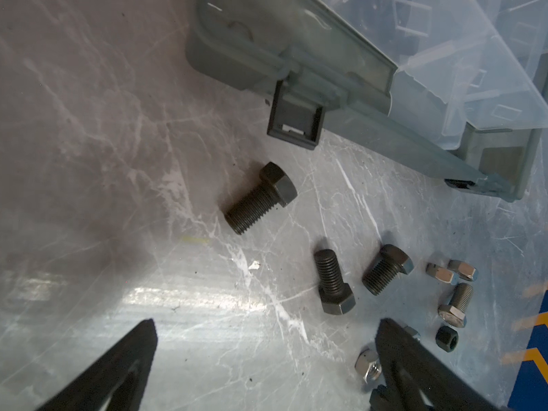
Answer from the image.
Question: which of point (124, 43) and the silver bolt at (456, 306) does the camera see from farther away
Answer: The silver bolt at (456, 306)

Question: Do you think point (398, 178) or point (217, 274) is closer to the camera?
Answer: Point (217, 274)

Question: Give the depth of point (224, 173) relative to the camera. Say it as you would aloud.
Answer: Thirteen centimetres

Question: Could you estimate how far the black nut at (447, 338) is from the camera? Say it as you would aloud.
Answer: Twenty-nine centimetres

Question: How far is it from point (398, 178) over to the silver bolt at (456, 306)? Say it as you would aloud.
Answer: Nineteen centimetres

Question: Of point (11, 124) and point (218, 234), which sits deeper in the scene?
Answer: Point (218, 234)

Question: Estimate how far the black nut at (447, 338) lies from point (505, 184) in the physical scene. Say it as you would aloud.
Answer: Nineteen centimetres

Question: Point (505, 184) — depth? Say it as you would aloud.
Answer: Nineteen centimetres

